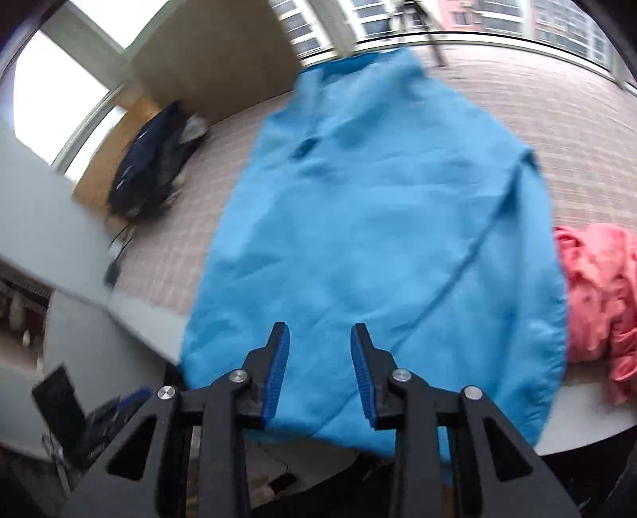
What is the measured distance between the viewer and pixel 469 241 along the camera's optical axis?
19.3 cm

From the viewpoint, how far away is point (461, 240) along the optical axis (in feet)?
0.644

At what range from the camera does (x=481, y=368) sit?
14.9 cm

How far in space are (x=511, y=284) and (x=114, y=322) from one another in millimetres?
923

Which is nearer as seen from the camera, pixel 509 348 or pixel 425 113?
pixel 509 348

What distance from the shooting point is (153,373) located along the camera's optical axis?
2.231ft

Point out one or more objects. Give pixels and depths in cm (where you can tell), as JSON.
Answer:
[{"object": "blue garment", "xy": [374, 222], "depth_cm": 24.4}, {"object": "pink garment", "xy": [597, 295]}]

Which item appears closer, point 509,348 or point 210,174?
point 509,348

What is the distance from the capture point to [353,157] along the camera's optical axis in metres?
0.285

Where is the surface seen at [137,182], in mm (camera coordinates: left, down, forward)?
(426, -203, 441)

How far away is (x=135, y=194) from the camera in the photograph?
1.524ft

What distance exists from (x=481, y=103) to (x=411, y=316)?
33.9 centimetres

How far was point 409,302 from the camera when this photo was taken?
0.201m

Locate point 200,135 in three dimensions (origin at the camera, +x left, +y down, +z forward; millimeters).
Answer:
(332, -374, 567)

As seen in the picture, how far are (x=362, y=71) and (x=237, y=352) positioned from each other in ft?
1.643

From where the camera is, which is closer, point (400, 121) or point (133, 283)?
point (400, 121)

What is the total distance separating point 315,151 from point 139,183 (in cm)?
44.9

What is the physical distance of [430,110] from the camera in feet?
0.846
